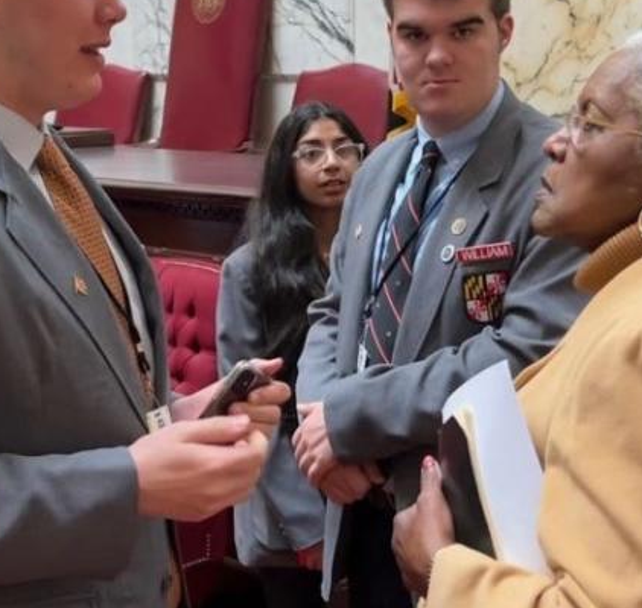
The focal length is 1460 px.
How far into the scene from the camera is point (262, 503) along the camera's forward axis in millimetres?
2612

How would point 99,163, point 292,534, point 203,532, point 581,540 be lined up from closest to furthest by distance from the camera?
1. point 581,540
2. point 292,534
3. point 203,532
4. point 99,163

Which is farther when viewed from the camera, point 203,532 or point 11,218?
point 203,532

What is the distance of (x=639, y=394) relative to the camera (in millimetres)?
1220

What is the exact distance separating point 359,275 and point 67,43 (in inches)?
38.3

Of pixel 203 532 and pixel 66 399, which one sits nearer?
pixel 66 399

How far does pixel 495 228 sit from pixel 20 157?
875mm

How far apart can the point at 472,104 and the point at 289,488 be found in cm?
82

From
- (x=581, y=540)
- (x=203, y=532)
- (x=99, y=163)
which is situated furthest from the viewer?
(x=99, y=163)

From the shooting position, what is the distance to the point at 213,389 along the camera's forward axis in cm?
155

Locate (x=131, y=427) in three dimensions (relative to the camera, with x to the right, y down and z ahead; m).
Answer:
(-0.19, 0.12, 1.42)

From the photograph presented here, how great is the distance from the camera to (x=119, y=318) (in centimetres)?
148

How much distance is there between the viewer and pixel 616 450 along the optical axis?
4.03ft

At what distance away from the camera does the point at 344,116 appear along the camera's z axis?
2.94 meters

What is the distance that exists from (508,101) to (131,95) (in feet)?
19.8

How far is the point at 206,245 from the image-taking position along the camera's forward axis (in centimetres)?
487

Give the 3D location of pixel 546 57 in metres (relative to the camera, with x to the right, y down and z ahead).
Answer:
(0.74, -0.81, 4.78)

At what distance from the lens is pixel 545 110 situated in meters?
4.88

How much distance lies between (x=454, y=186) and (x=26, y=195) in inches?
36.4

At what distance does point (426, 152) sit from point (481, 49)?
0.18 metres

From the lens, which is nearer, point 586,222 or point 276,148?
point 586,222

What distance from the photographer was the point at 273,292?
2767 millimetres

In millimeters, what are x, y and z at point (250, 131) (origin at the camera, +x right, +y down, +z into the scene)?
(-360, -875, 7402)
